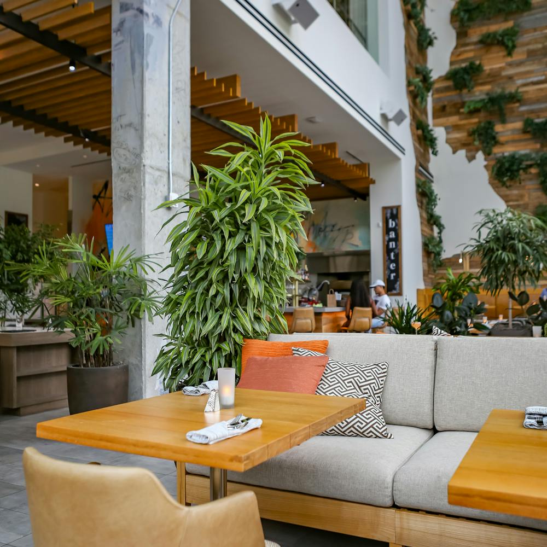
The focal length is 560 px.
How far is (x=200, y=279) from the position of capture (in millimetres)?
3178

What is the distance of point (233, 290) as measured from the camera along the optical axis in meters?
3.14

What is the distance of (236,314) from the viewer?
3.13 meters

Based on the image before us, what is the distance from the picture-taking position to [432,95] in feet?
42.0

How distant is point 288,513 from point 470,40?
41.4ft

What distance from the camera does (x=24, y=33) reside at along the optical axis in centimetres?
488

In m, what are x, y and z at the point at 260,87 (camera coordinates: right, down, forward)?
(-0.17, -2.44, 7.33)

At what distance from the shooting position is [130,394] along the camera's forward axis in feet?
13.5

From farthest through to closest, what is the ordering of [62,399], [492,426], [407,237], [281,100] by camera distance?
1. [407,237]
2. [281,100]
3. [62,399]
4. [492,426]

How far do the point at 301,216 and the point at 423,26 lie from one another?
10.8 metres

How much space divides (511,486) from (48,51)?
19.2 ft

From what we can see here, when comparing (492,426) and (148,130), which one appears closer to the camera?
(492,426)

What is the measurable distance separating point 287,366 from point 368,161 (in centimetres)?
882

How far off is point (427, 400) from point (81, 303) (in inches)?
93.3

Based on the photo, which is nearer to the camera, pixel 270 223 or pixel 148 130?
pixel 270 223

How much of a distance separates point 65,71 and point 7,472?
14.5 ft

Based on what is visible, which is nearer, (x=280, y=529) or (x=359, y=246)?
(x=280, y=529)

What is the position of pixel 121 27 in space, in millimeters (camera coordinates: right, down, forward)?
(-1172, -1897, 4309)

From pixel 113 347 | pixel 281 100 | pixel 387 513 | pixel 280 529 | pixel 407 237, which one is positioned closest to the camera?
pixel 387 513

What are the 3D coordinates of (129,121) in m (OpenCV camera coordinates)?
(-1.09, -1.15, 4.23)

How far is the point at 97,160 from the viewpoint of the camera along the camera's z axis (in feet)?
31.7

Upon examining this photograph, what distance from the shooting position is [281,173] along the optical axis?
10.5 ft

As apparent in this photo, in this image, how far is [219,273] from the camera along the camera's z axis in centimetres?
311
